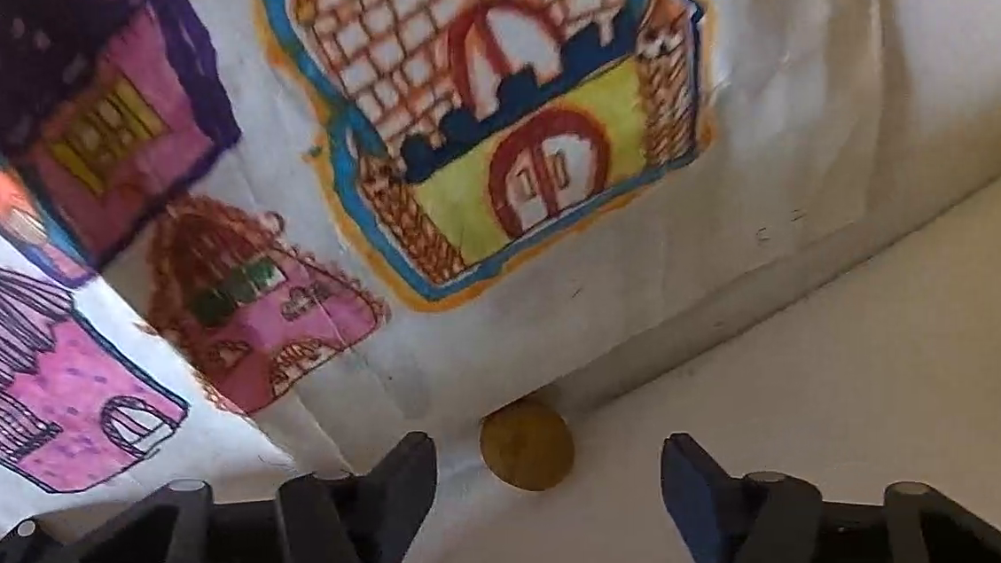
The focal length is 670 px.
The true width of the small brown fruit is 0.03m.
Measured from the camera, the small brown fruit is 0.19m away.
